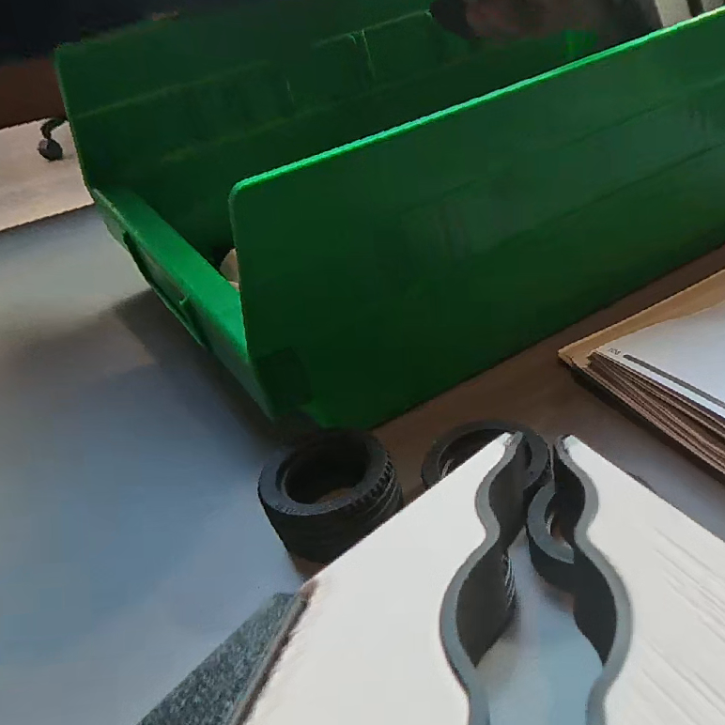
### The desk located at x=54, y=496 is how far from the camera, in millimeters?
313 mm

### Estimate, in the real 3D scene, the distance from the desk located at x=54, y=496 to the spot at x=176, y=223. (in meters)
0.168 m

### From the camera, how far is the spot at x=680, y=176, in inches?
11.9 in

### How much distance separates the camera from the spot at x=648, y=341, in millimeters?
270 mm

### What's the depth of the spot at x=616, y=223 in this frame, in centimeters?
29.9 cm

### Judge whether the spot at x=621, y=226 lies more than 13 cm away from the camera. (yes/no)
Yes

